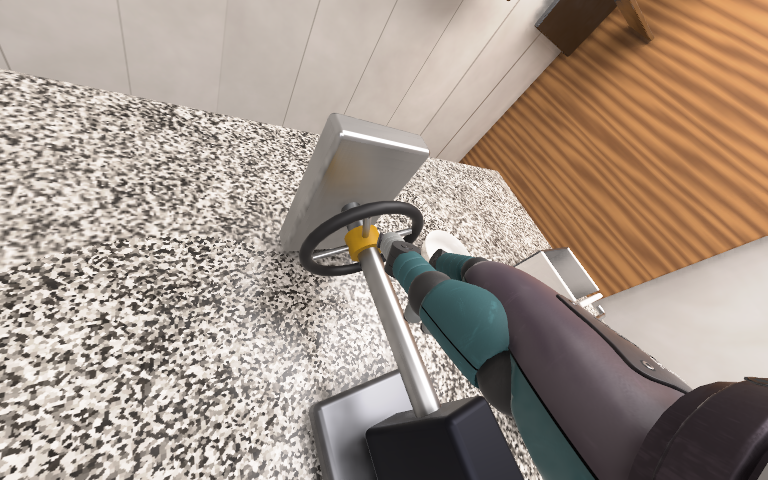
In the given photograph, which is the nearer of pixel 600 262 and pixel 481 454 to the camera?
pixel 481 454

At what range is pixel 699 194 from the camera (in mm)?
1295

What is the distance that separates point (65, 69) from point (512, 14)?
1899 millimetres

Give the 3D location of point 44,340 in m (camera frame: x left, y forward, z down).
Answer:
(0.342, 0.279, 0.101)

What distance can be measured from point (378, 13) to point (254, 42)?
52.9cm

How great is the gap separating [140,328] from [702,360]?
228.3 centimetres

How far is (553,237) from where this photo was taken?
1799 mm

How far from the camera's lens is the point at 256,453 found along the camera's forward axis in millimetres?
312

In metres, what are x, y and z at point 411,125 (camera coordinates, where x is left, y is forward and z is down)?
(-0.179, 1.800, -0.746)

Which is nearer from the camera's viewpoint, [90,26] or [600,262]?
[90,26]

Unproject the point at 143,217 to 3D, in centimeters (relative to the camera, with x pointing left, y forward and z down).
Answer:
(33.7, 38.8, -3.2)

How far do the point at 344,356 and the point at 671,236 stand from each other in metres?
1.777

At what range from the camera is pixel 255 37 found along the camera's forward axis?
1093mm

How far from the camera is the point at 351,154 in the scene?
1.017ft

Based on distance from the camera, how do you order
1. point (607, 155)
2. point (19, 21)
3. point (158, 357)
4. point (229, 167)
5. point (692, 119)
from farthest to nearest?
point (607, 155)
point (692, 119)
point (19, 21)
point (229, 167)
point (158, 357)

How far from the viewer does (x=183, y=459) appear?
0.282m

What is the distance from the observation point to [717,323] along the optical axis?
138.3 centimetres

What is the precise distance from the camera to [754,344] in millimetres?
1297

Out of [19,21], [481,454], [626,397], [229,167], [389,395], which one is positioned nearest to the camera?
[626,397]

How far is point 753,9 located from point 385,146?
1955mm

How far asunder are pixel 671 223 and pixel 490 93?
48.11 inches

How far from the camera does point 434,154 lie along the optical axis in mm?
2150
